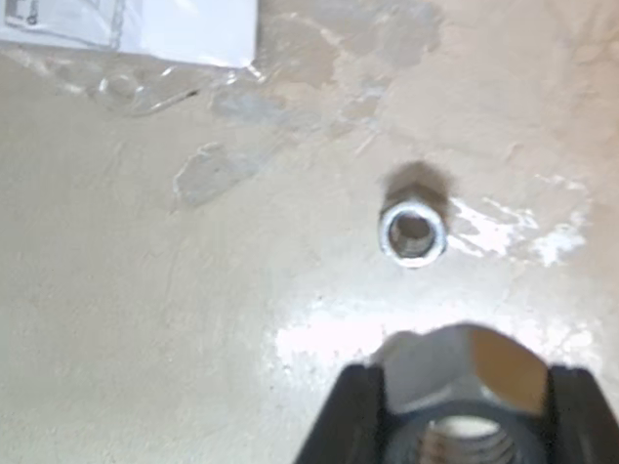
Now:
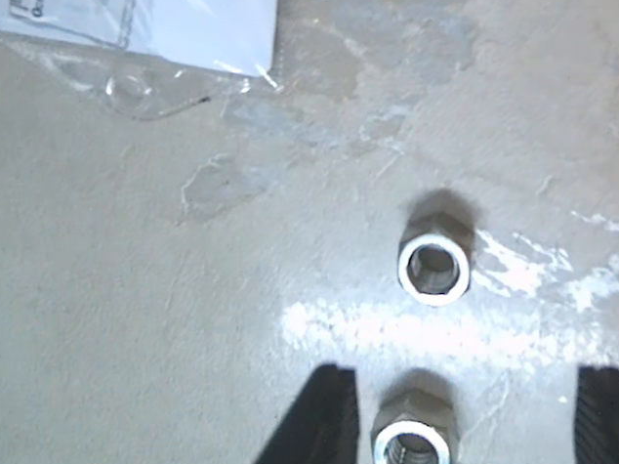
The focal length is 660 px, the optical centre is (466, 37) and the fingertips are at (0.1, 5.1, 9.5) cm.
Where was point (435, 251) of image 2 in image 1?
[412, 218]
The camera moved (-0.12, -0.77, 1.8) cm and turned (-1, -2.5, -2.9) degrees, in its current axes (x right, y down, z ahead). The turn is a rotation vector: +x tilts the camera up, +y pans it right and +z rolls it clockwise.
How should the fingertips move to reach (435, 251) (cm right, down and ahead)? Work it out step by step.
In image 1: (412, 218)
Lens distortion: small
With the camera's turn undone = (412, 218) rotated by (1, 2.5, 2.9) degrees = (432, 203)
Disparity in y = 203 - 251 = -48 px
Pixels from centre = 203 - 37 = 166 px
Depth = (focal length * move down - pixels from centre * move ahead) / disparity = (660 * (-0.77) - 166 * 1.8) / (-48) = (-508.2 - 298.8) / (-48) = -807 / (-48) = 16.8 cm
Right of the camera ≈ -0.8 cm
Down from the camera ≈ 5.1 cm
Offset = (right, down, depth) - fingertips = (-0.8, 5.1, 16.8) - (0.1, 5.1, 9.5) = (-0.9, 0.0, 7.3) cm
Would the fingertips close on that exact spot? no
